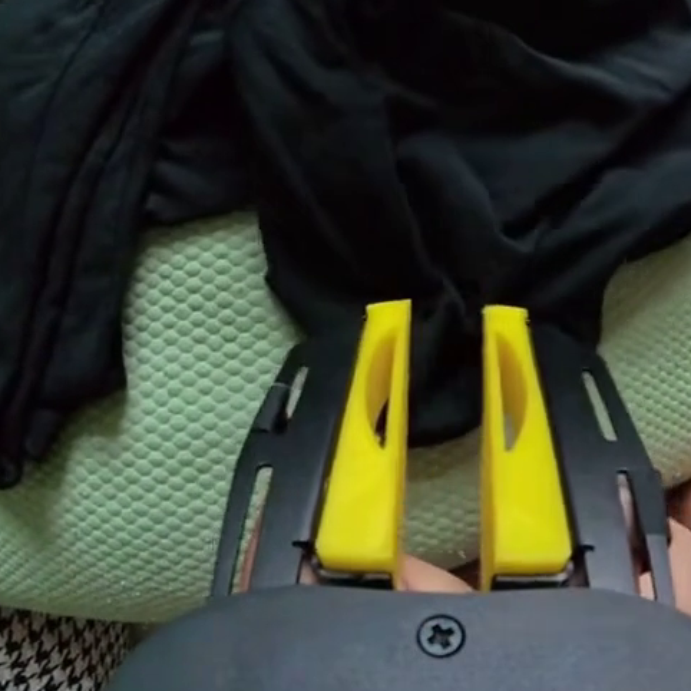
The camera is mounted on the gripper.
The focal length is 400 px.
Query: please estimate depth for the spot @ 184,476
Report lengths in millimeters. Answer in JSON.
Result: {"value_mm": 146}
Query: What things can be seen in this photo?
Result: A black and yellow gripper, black fabric, a light green textured surface, a patch of black and white patterned cloth and a bit of someone's skin are in view.
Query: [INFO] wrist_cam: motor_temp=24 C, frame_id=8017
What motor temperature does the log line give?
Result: 24 C
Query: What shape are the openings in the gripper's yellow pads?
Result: They are long, rounded ovals.
Query: Camera distance of the spot at 122,168? Report lengths in millimeters. Answer in JSON.
Result: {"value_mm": 138}
Query: I want to know how far the spot at 179,162 is from the camera. Report lengths in millimeters. Answer in JSON.
Result: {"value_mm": 148}
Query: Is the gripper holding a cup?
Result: No, there is no cup in the gripper.
